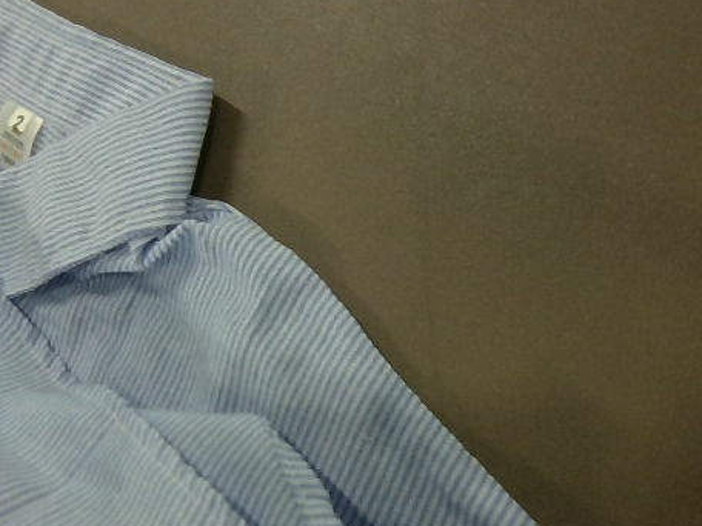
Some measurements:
How far does the point at (76, 385) sit from the point at (525, 391)?
[A] 21 cm
[B] 7 cm
[C] 12 cm
[D] 36 cm
=> C
What depth would a depth sensor at the camera report for the point at (545, 357)?
[A] 53 cm
[B] 95 cm
[C] 17 cm
[D] 30 cm
=> C
How far off is the point at (119, 511) from the point at (225, 179)?
[A] 11 cm
[B] 22 cm
=> A
